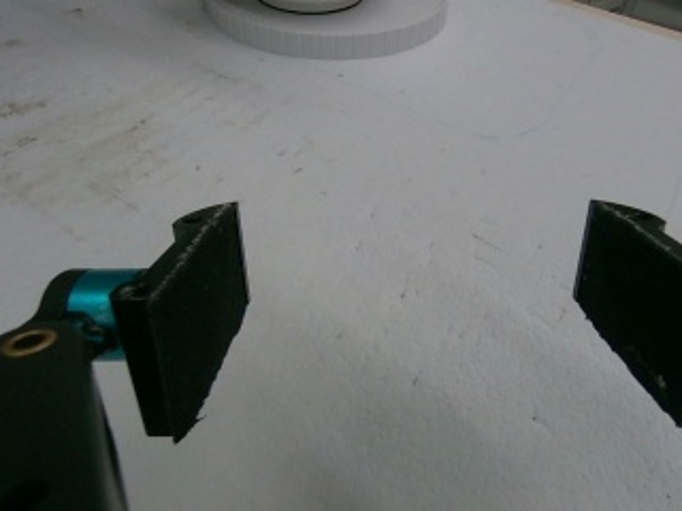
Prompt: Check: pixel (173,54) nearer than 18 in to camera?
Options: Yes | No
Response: Yes

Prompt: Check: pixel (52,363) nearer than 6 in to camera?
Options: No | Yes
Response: Yes

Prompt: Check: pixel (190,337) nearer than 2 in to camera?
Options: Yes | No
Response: No

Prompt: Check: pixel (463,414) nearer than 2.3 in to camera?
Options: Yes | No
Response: No

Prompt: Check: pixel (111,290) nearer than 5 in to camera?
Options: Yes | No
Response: Yes

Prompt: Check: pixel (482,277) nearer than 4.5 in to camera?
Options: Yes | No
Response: No

